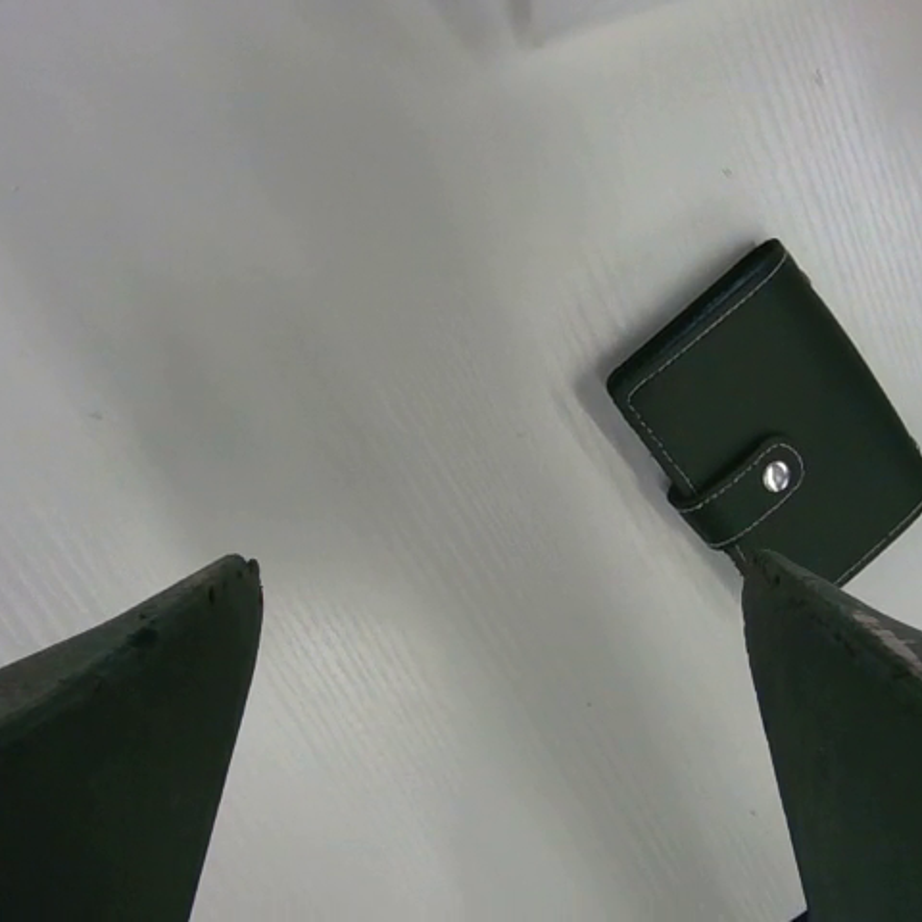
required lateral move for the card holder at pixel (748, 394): right
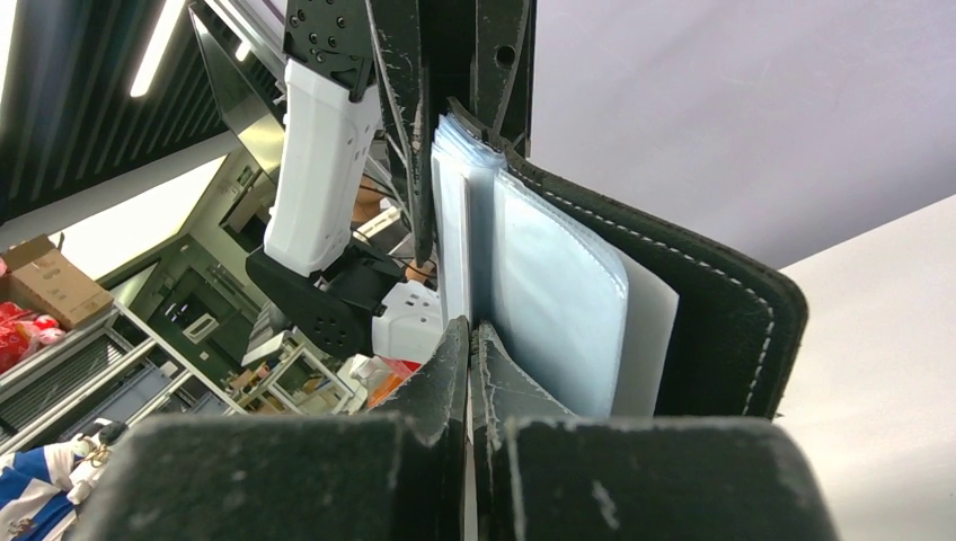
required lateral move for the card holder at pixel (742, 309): right
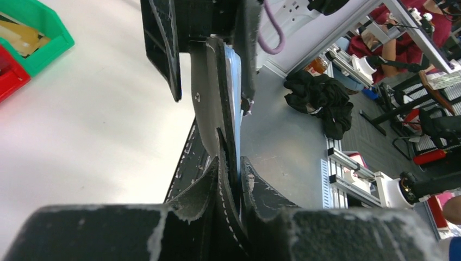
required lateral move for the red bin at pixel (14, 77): left
